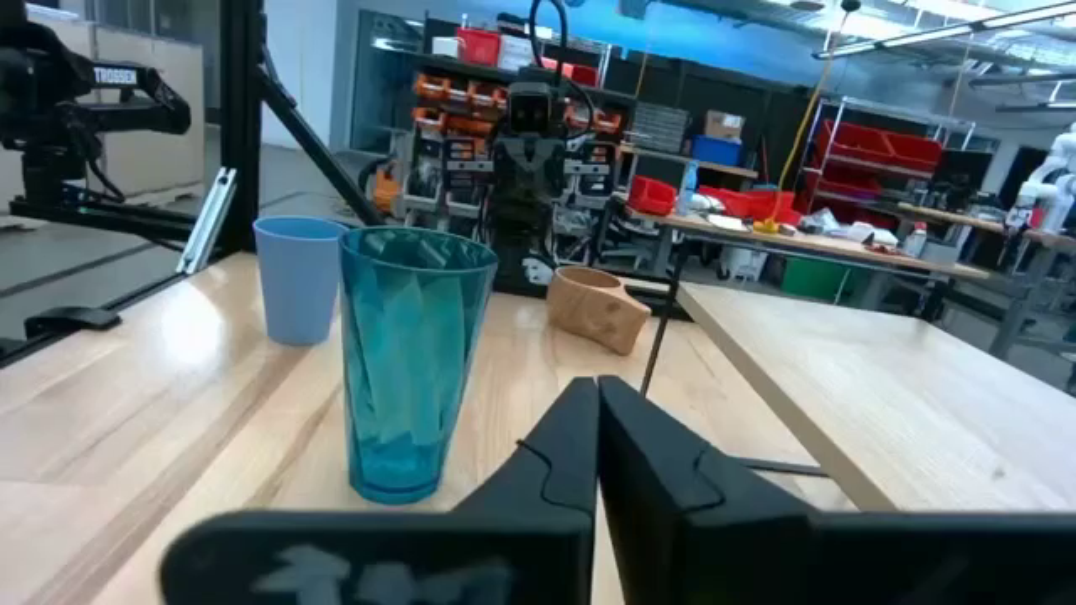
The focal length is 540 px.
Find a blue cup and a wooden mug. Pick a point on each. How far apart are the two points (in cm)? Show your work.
Blue cup: pixel (296, 241), depth: about 45.7 cm
Wooden mug: pixel (596, 311), depth: about 63.0 cm
Gap across the image: about 27.7 cm
Depth gap = 63.0 - 45.7 = 17.3 cm
Straight-line distance = sqrt(gap across the image^2 + depth gap^2) = sqrt(27.7^2 + 17.3^2) = 32.7 cm
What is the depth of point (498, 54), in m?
2.308
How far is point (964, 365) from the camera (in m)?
0.320
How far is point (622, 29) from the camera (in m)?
4.637
